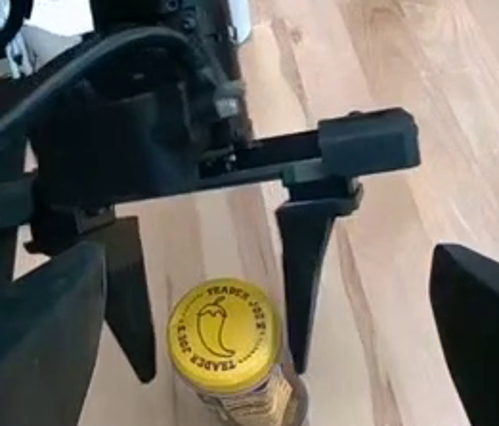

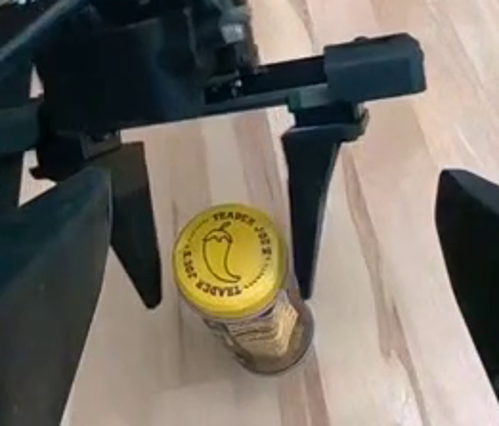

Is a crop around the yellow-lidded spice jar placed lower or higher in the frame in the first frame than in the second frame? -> Lower
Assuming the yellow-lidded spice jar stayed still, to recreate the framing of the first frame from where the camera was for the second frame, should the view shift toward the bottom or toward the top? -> Toward the top
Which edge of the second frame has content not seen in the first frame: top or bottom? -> Bottom
